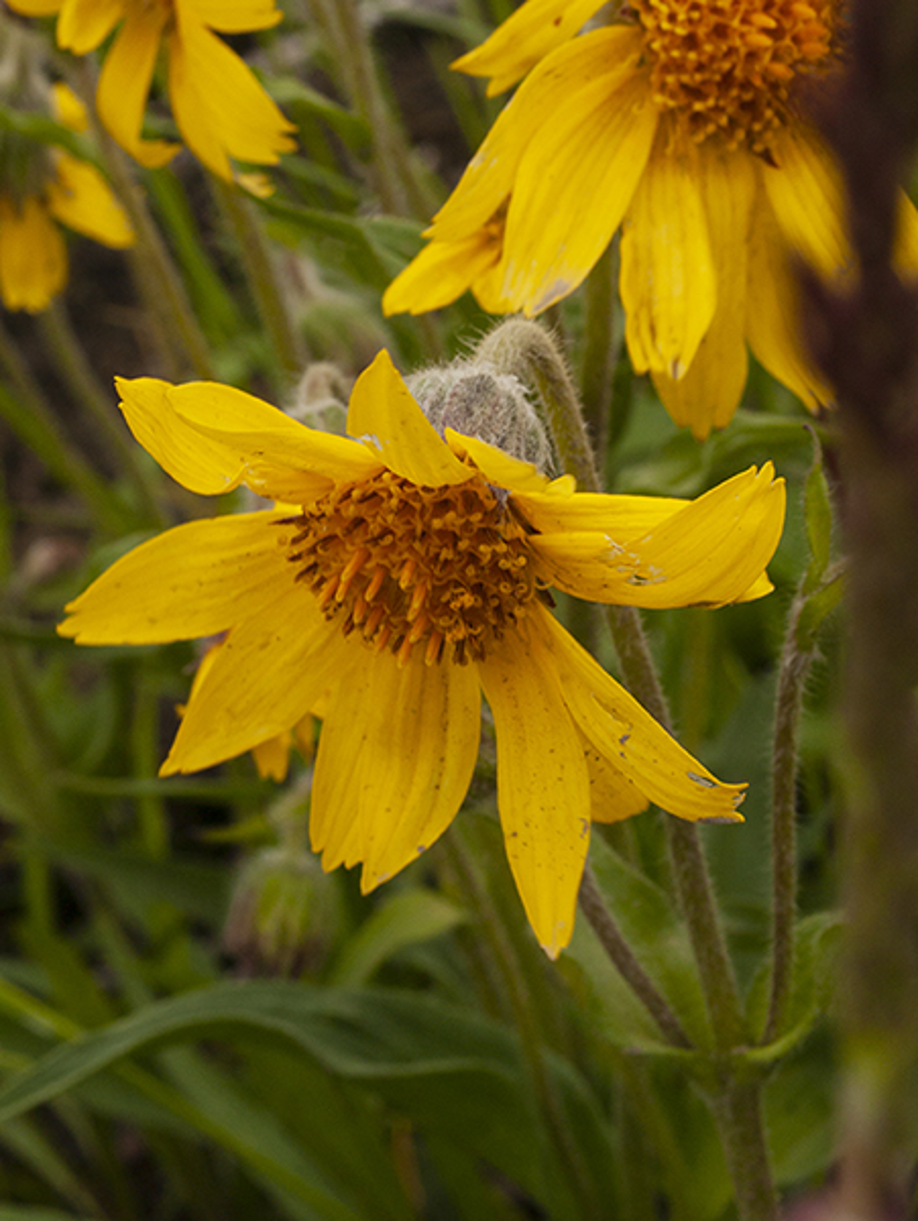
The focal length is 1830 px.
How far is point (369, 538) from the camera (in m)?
0.161
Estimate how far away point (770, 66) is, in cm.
17.7
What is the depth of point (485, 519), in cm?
15.7
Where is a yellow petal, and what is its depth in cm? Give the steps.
Location: (538, 784)
Endpoints: (522, 633), (558, 951)
Span in pixels = √((558 - 522)² + (951 - 633)²) = 320 px
Actual span ≈ 2.8 cm
Depth = focal length × actual span / span in pixels = 1830 × 2.8 / 320 = 16.0 cm
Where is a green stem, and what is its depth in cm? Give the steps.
Location: (784, 819)
Endpoints: (772, 1038), (800, 595)
Span in pixels = √((800 - 772)² + (1038 - 595)²) = 444 px
Actual span ≈ 4.1 cm
Depth = focal length × actual span / span in pixels = 1830 × 4.1 / 444 = 16.9 cm
